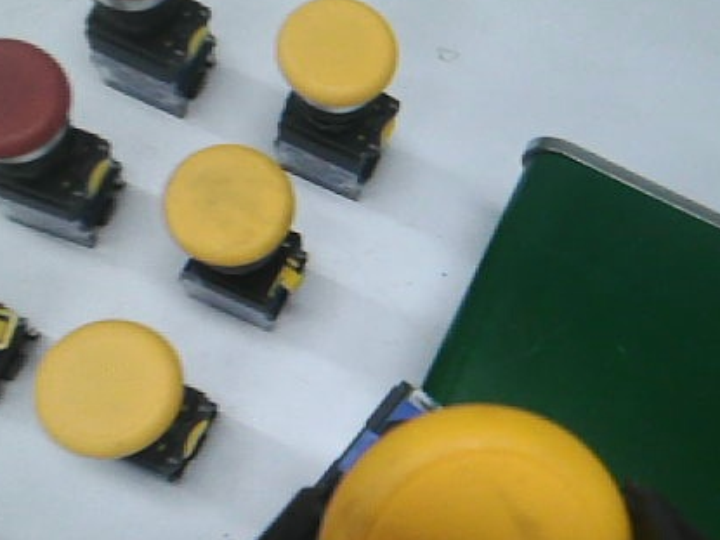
[request] How wide does the smooth domed yellow-capped button near 229,195 measure, in millimeters?
[reply] 37 millimetres.
[request] What's the depth to the smooth domed yellow-capped button near 229,195, in millimeters?
[reply] 252 millimetres.
